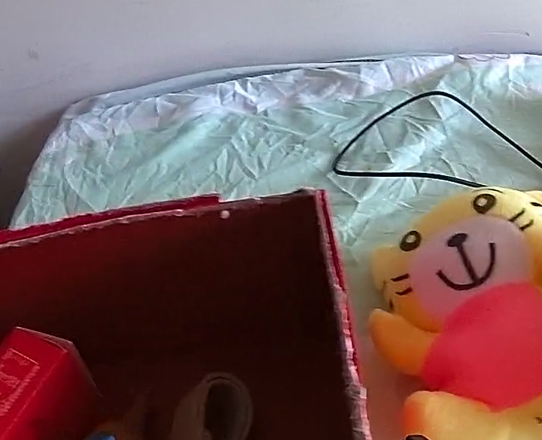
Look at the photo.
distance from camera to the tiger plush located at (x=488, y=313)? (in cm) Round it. 29 cm
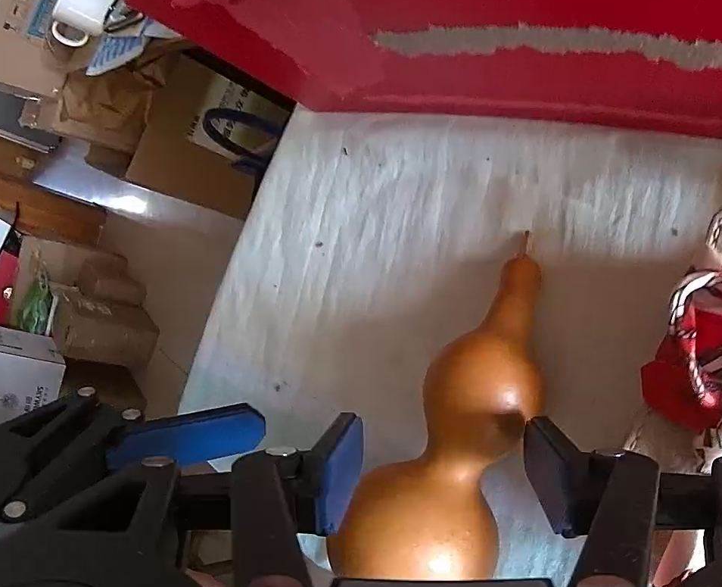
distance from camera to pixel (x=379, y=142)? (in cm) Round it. 27 cm
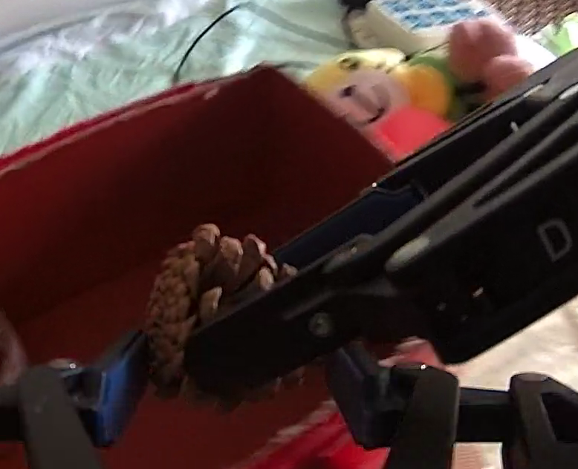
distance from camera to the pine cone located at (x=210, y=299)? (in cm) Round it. 14 cm
